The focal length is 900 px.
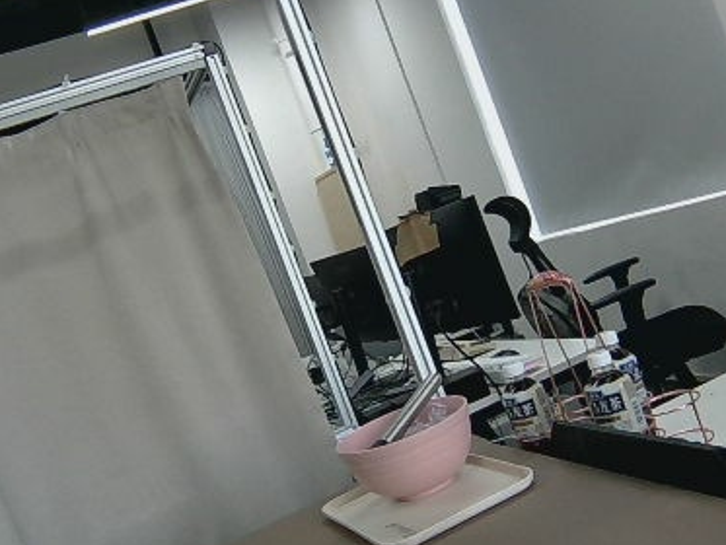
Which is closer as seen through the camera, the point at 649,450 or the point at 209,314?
the point at 649,450

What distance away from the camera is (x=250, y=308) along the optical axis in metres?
2.037

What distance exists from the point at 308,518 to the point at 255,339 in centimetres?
74.3

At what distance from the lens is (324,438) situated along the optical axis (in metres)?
2.047

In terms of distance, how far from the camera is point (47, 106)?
1942mm

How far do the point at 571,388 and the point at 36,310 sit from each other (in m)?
1.118

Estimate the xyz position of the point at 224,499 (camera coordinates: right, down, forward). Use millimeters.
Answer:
(-304, 499, 1966)

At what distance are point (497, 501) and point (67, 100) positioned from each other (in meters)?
1.344

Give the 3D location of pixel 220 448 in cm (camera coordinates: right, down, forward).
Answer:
(-31.4, 38.9, 197.5)

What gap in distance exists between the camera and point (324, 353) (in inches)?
82.13

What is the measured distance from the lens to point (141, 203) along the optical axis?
1990mm

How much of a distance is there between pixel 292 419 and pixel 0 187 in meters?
0.812

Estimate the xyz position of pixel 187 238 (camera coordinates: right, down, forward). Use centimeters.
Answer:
(-39.5, -7.7, 201.8)

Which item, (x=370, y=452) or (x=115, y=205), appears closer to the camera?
(x=370, y=452)

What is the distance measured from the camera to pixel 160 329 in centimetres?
197.4

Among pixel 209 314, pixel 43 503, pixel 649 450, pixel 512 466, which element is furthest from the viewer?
pixel 209 314

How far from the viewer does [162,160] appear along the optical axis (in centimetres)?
201.5

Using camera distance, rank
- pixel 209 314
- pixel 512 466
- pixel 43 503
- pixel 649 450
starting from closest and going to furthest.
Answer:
pixel 649 450 → pixel 512 466 → pixel 43 503 → pixel 209 314

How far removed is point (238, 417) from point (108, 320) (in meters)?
0.358

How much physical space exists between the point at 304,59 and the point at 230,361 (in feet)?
2.652

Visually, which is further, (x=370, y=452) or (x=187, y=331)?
(x=187, y=331)

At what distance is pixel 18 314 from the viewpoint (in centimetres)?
189.7

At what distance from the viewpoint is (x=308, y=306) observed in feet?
6.873
